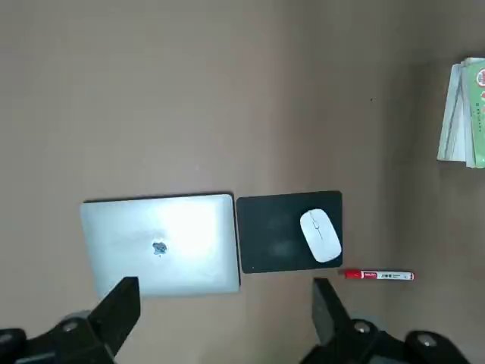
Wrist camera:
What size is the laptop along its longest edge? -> 305 mm
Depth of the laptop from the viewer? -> 593 mm
